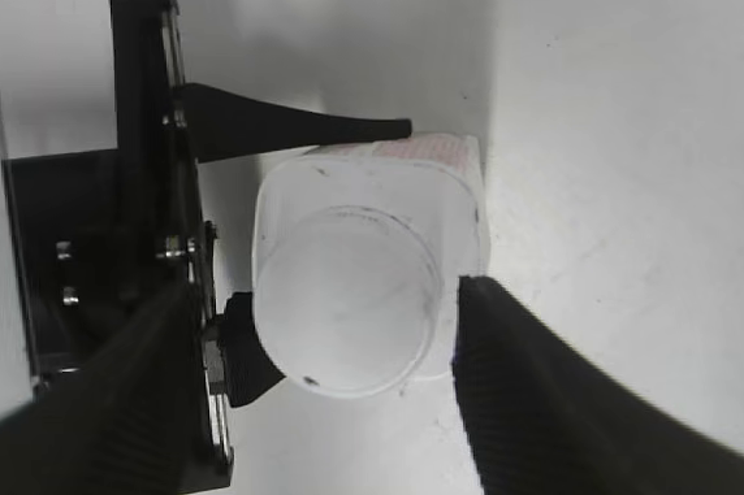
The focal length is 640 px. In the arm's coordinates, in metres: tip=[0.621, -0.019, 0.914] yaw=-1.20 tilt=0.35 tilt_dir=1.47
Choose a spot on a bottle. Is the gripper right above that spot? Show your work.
Bottle: at (366, 203)
Going straight down, the gripper lands at: (332, 320)
Gap right in the picture ≈ 0.001 m
Gap up in the picture ≈ 0.018 m
Picture right, in the arm's axes = (cos(yaw), sin(yaw)) = (cos(-1.20), sin(-1.20)) = (0.362, -0.932)
Picture up, in the arm's axes = (-sin(yaw), cos(yaw)) = (0.932, 0.362)
Move = gap right * picture right + gap up * picture up = 0.001 * (0.362, -0.932) + 0.018 * (0.932, 0.362) = (0.017, 0.006) m
Target = tip + move = (0.621, -0.019) + (0.017, 0.006) = (0.638, -0.013) m
Distance to move = sqrt(0.017^2 + 0.006^2) = 0.018 m
Lined up (within 0.02 m)? 0.018 < 0.02, so yes
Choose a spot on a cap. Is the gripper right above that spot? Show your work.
Cap: at (349, 300)
Going straight down, the gripper lands at: (332, 320)
Gap right in the picture ≈ 0.003 m
Gap up in the picture ≈ 0.004 m
Picture right, in the arm's axes = (cos(yaw), sin(yaw)) = (cos(-1.20), sin(-1.20)) = (0.362, -0.932)
Picture up, in the arm's axes = (-sin(yaw), cos(yaw)) = (0.932, 0.362)
Move = gap right * picture right + gap up * picture up = 0.003 * (0.362, -0.932) + 0.004 * (0.932, 0.362) = (0.005, -0.001) m
Target = tip + move = (0.621, -0.019) + (0.005, -0.001) = (0.626, -0.020) m
Distance to move = sqrt(0.005^2 + (-0.001)^2) = 0.005 m
Lined up (within 0.02 m)? 0.005 < 0.02, so yes
